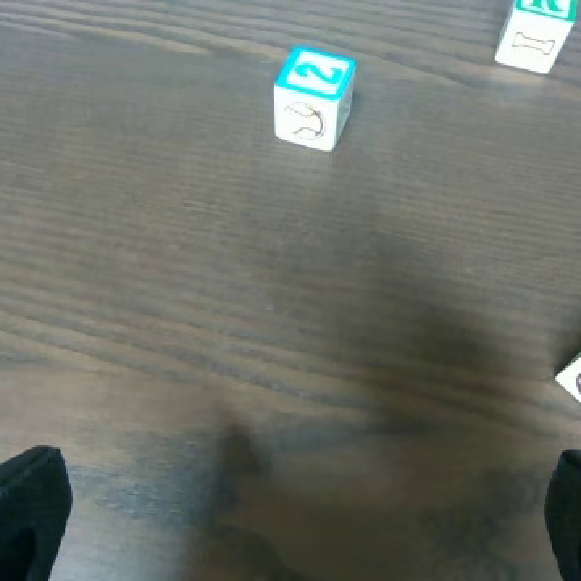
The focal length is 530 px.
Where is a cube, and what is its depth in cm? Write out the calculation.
Position in the image: (317, 78)
Edge pixels: (300, 145), (323, 52)
Span in the image = √((323 - 300)² + (145 - 52)²) = 96 px
Real span ≈ 4.1 cm
Depth = focal length · real span / span in the image = 530 · 4.1 / 96 = 22.6 cm
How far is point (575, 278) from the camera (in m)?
0.216
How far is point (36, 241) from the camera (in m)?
0.218
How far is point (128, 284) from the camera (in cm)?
20.9
